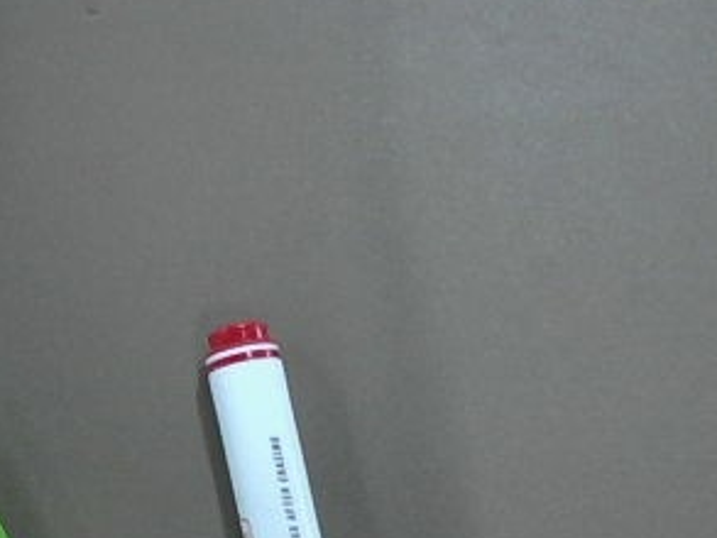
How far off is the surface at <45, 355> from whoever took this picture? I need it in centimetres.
24.1 cm
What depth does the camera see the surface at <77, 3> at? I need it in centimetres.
26.3 cm
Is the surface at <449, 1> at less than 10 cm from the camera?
no
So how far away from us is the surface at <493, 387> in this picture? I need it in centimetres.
24.4 cm
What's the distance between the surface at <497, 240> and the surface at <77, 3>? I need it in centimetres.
10.9 cm
